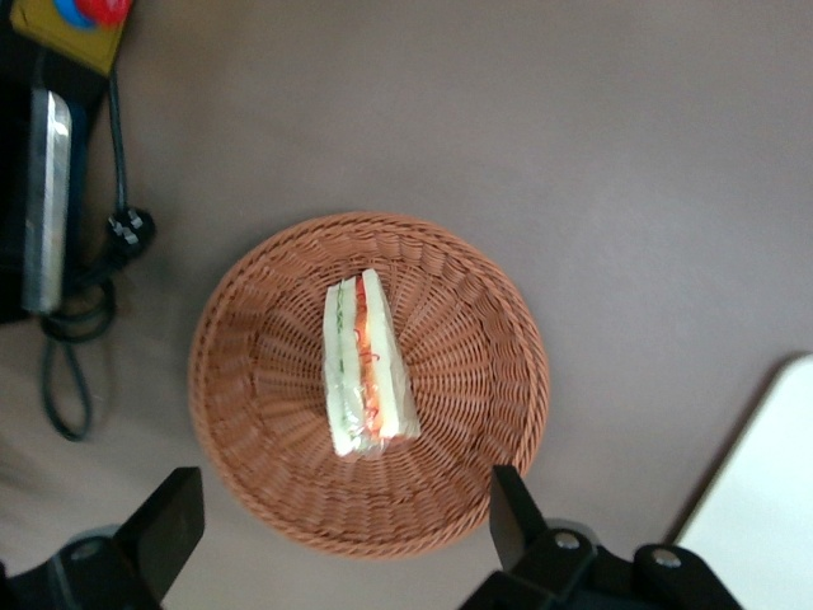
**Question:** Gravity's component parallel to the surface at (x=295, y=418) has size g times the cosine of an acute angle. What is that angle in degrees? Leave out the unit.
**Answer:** 82

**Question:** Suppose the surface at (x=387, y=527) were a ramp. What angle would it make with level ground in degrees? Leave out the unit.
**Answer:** 56

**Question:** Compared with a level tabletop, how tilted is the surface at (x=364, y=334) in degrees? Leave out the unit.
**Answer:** 44

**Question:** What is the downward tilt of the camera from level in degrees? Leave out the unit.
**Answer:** 82

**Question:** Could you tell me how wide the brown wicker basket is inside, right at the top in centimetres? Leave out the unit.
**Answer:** 27.4

